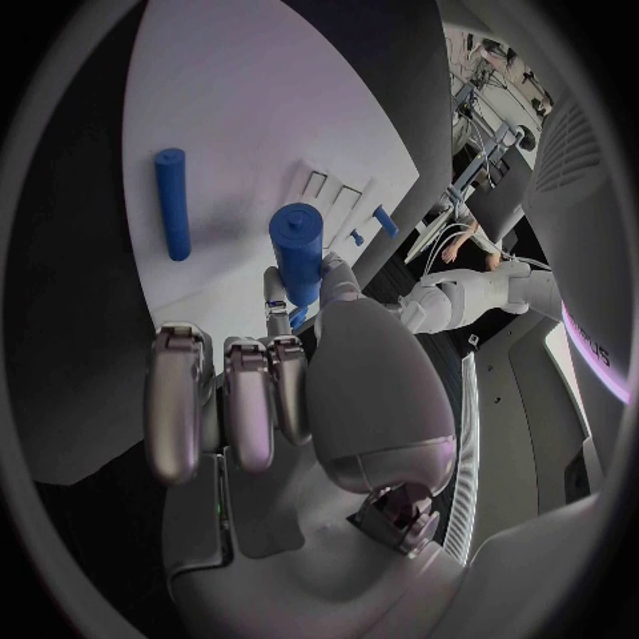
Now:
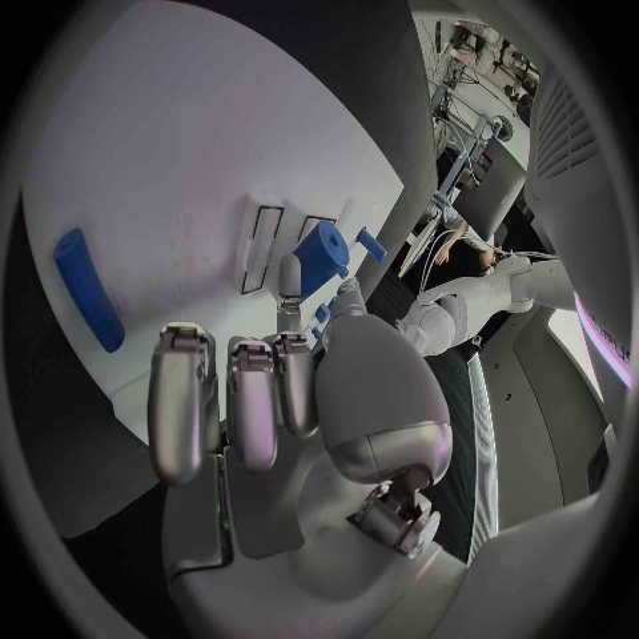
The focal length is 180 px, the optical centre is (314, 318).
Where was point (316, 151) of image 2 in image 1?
[354, 135]
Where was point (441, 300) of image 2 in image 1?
[442, 284]
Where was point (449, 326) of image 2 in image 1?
[446, 309]
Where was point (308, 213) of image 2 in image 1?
[343, 183]
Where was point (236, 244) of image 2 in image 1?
[285, 196]
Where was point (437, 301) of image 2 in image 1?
[438, 285]
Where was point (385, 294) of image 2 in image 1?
[388, 278]
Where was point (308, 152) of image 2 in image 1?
[348, 136]
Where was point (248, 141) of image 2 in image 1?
[310, 120]
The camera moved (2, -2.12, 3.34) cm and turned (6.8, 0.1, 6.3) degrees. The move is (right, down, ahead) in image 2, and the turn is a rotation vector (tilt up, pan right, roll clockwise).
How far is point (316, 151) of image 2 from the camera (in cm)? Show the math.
In image 1: (354, 135)
Lens distortion: too large to triangulate
Depth by eye ≈ 10.5 cm
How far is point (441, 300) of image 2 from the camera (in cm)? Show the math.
In image 1: (442, 284)
Lens distortion: too large to triangulate
Depth by eye ≈ 33.2 cm
